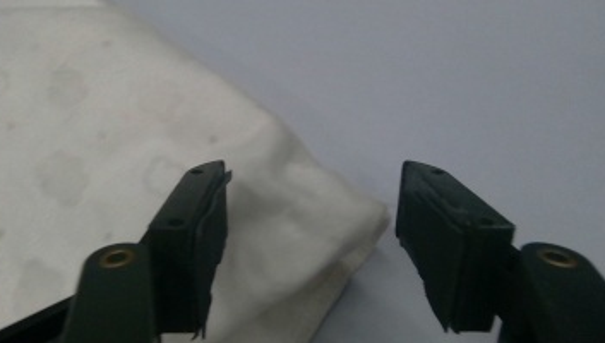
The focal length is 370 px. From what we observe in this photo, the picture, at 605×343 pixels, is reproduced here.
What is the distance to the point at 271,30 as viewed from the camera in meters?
0.184

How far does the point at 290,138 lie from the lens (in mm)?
122

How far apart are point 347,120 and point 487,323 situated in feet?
0.327

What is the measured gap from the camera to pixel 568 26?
0.206 m

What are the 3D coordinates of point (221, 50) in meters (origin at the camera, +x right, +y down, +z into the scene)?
(-0.038, -0.057, 0.172)

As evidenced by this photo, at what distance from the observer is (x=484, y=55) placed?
18.6 centimetres

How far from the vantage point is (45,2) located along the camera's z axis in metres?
0.173

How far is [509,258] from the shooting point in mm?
70

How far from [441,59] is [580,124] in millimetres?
66

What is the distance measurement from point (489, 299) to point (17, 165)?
0.126m

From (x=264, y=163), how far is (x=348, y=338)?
0.059 meters

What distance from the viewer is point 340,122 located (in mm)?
157

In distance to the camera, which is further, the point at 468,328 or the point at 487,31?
the point at 487,31

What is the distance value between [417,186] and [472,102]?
10.0 cm

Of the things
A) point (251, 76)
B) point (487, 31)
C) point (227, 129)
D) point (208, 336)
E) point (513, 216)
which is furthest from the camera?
point (487, 31)

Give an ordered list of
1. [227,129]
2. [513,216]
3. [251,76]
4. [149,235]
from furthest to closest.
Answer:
[251,76] > [513,216] > [227,129] > [149,235]

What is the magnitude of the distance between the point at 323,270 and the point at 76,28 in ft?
0.449

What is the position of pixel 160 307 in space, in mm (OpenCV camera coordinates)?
(-26, 25, 66)

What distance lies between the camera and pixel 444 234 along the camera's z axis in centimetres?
7.6

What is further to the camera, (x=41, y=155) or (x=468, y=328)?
(x=41, y=155)

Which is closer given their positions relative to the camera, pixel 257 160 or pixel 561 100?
pixel 257 160

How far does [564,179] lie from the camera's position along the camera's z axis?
15.4 cm

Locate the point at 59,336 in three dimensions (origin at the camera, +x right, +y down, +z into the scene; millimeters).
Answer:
(-39, 27, 58)
